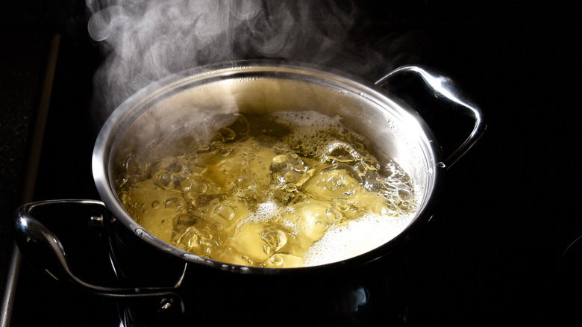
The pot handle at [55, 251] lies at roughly 35.7 cm from the camera.
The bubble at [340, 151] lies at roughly 53.1 cm from the camera.
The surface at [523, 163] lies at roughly 53.6 cm from the camera.
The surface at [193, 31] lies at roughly 67.6 cm from the camera.
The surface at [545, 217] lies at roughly 52.0 cm from the camera.
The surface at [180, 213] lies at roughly 45.4 cm from the camera.
